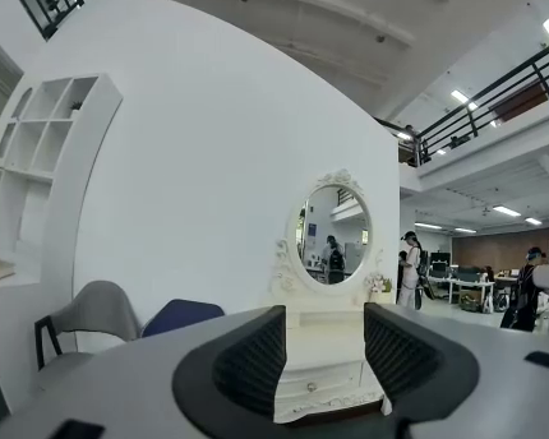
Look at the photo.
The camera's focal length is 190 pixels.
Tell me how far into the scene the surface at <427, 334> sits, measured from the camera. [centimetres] ~5.7 centimetres.
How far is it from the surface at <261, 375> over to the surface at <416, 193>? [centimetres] ~406.5 centimetres.
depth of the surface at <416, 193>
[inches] ~119.7 inches.
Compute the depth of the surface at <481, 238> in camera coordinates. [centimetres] ~385.4 centimetres.
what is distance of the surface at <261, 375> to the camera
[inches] ~3.4 inches.
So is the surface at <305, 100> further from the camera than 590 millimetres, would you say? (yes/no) Yes.
